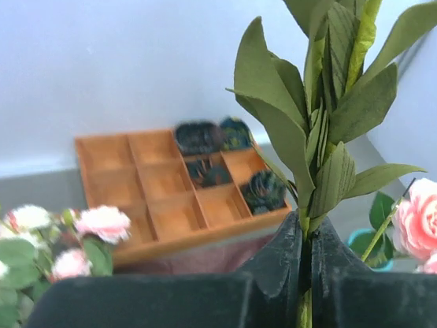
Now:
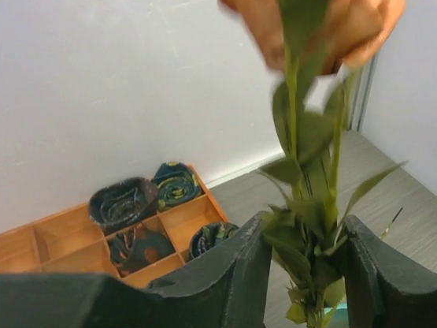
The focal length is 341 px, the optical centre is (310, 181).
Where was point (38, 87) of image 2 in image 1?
[183, 40]
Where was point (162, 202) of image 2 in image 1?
[225, 144]
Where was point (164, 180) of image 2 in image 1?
[225, 129]
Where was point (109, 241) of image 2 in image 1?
[188, 162]
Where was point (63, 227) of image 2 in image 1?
[146, 142]
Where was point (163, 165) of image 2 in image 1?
[228, 118]
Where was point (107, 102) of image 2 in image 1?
[217, 61]
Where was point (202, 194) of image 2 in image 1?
[252, 147]
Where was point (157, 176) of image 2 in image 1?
[222, 124]
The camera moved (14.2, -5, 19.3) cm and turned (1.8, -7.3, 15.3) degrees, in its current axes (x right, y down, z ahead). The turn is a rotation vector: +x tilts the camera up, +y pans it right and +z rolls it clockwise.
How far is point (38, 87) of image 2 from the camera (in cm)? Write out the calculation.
Same point in image 1: (183, 40)
Lens distortion: too large to triangulate
Estimated depth ~ 41.3 cm
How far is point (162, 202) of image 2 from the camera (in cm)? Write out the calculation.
Same point in image 1: (225, 144)
Lens distortion: small
Corrected for the turn = (225, 144) rotated by (-1.8, 7.3, -15.3) degrees = (264, 173)
Disparity in x = 264 - 162 = 102 px
Pixels from centre = 264 - 310 = -46 px
Depth = (focal length * move right - pixels from centre * move ahead) / disparity = (341 * 14.2 - (-46) * 19.3) / 102 = (4842.2 - (-887.8)) / 102 = 5730 / 102 = 56.2 cm
